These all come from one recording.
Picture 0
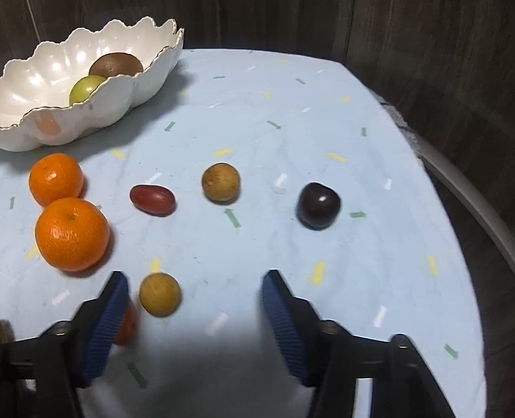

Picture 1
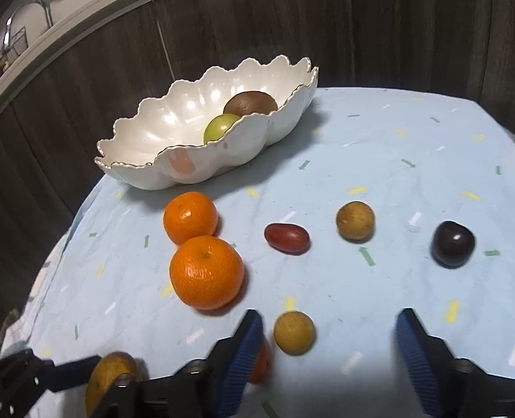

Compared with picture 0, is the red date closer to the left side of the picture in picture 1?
no
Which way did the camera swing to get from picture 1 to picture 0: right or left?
right
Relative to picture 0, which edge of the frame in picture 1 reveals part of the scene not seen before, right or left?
left
